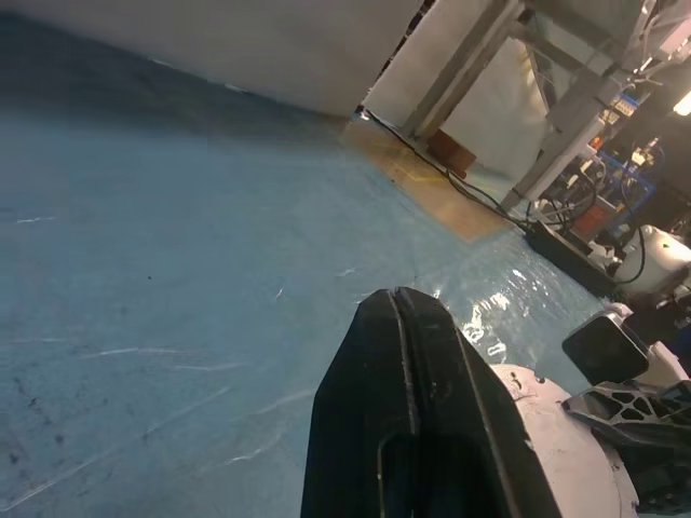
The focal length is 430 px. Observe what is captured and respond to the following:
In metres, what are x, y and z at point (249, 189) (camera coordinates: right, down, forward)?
(-0.086, -0.066, 0.375)

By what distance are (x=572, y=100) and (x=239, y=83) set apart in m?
0.709

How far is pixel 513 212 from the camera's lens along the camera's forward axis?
1021mm

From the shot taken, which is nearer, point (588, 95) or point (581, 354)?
point (581, 354)

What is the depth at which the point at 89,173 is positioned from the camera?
0.268 meters

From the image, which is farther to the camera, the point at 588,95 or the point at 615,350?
the point at 588,95

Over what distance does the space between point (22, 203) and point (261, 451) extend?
0.178 meters

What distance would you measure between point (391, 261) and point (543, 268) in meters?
0.503

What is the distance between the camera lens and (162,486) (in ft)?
0.490

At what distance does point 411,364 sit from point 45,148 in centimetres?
29.4

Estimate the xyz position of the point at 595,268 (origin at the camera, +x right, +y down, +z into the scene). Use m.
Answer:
(0.508, 0.009, 0.860)

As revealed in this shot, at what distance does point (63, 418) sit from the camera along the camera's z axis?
149mm

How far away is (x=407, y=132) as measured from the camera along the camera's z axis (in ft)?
3.614

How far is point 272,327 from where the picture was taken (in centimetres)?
24.8

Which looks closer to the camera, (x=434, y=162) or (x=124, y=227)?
(x=124, y=227)

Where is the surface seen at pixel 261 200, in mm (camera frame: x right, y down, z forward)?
(-74, -55, 370)

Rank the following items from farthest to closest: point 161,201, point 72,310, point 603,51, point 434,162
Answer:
1. point 434,162
2. point 603,51
3. point 161,201
4. point 72,310

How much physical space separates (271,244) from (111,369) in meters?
0.164

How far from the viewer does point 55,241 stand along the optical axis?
210 millimetres

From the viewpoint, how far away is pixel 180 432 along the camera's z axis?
0.553 ft

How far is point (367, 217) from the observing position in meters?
0.484

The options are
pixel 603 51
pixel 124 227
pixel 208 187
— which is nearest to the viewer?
pixel 124 227

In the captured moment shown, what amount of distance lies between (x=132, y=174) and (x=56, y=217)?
80mm
